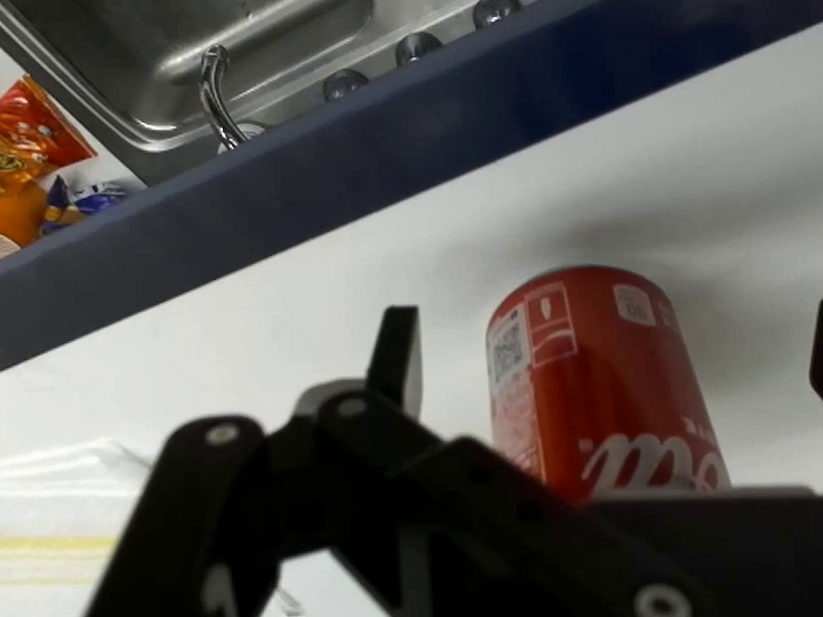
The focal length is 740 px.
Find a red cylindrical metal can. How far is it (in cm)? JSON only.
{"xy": [599, 417], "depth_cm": 15.3}
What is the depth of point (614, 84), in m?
0.179
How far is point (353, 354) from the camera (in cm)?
22.0
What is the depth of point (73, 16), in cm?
90.5
